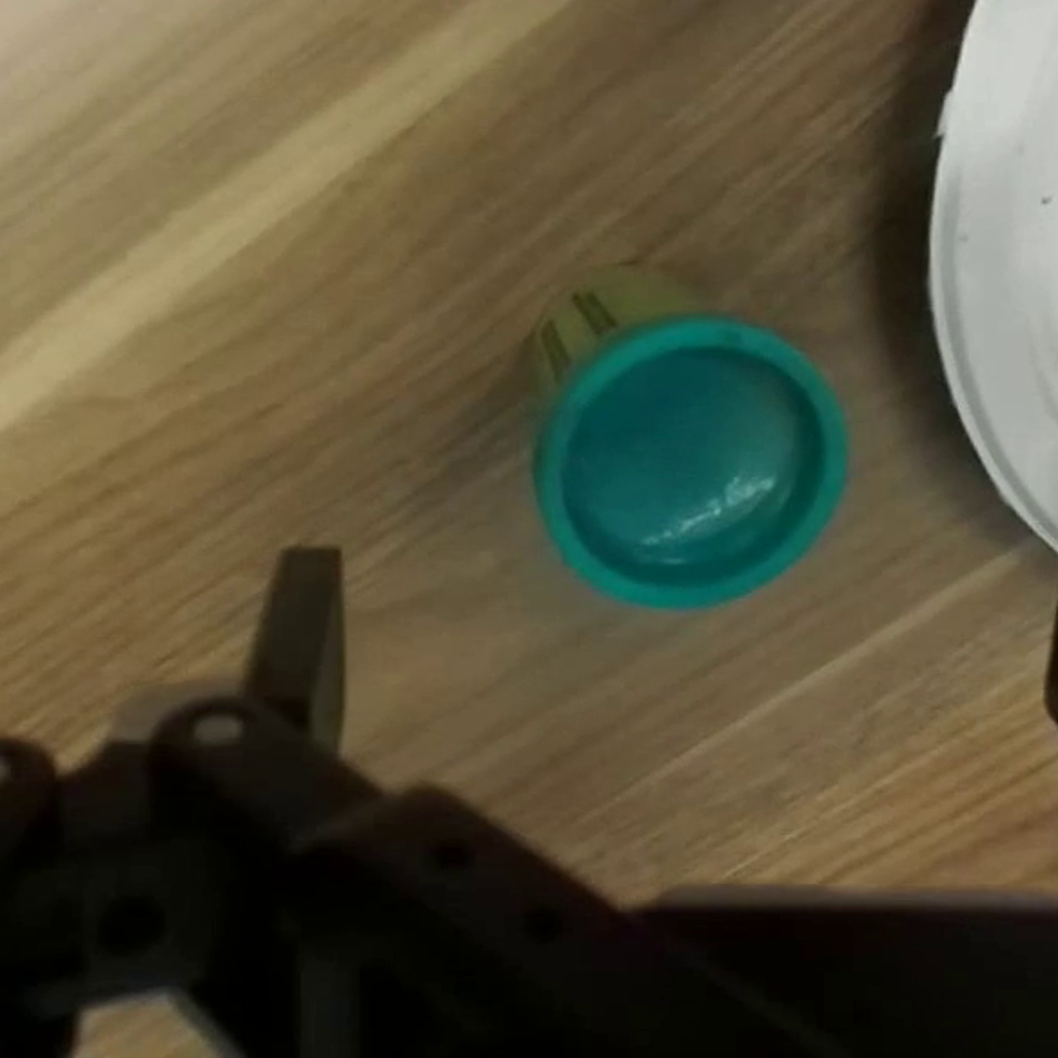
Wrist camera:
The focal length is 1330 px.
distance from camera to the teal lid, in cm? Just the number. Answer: 21.9
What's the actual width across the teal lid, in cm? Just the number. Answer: 5.0
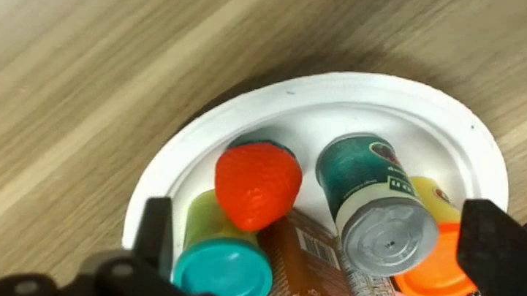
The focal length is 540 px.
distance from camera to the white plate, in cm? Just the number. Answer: 26.8
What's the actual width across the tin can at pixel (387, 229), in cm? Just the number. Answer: 4.0
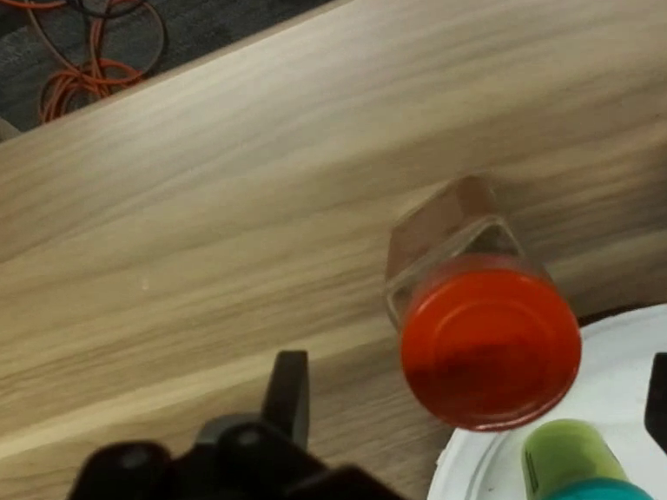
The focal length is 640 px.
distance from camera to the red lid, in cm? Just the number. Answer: 15.3
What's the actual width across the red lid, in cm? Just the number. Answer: 4.3
